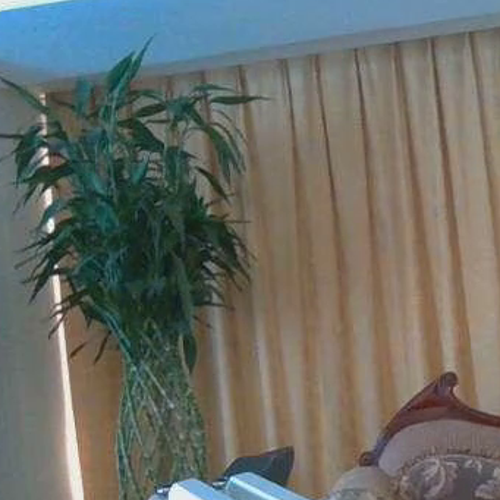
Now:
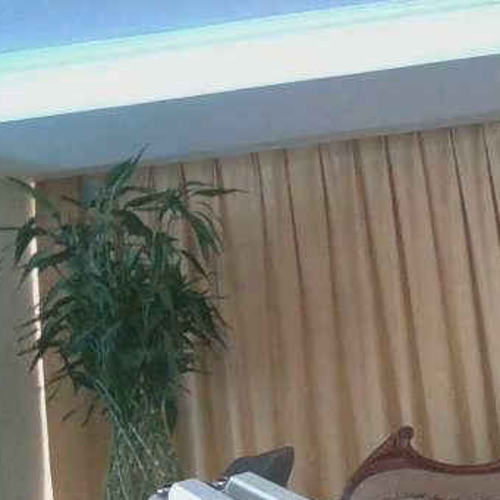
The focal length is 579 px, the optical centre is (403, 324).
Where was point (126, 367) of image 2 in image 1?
[136, 298]
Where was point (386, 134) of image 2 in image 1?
[432, 35]
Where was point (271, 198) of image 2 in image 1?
[302, 112]
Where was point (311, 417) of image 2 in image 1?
[344, 358]
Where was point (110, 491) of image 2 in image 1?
[123, 434]
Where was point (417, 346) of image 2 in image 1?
[462, 283]
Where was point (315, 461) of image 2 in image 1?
[348, 405]
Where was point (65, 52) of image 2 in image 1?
out of view
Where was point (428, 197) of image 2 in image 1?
[480, 110]
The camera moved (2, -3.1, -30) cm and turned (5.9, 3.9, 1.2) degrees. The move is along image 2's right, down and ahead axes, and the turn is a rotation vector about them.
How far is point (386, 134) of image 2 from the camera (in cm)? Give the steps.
Match in image 1: (432, 35)
Lens distortion: small
Corrected for the turn = (432, 35) rotated by (-5.9, -3.9, -1.2) degrees = (387, 106)
Disparity in y = 106 - 134 = -28 px
Pixels from centre = 106 - 324 = -218 px
Depth = (focal length × move down - pixels from centre × move ahead) / disparity = (579 × (-3.1) - (-218) × (-30)) / (-28) = (-1794.9 - 6540) / (-28) = -8334.9 / (-28) = 297.7 cm
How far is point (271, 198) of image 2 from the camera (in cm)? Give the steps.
Match in image 1: (302, 112)
Lens distortion: small
Corrected for the turn = (302, 112) rotated by (-5.9, -3.9, -1.2) degrees = (261, 177)
Disparity in y = 177 - 198 = -21 px
Pixels from centre = 177 - 324 = -147 px
Depth = (focal length × move down - pixels from centre × move ahead) / disparity = (579 × (-3.1) - (-147) × (-30)) / (-21) = (-1794.9 - 4410) / (-21) = -6204.9 / (-21) = 295.5 cm
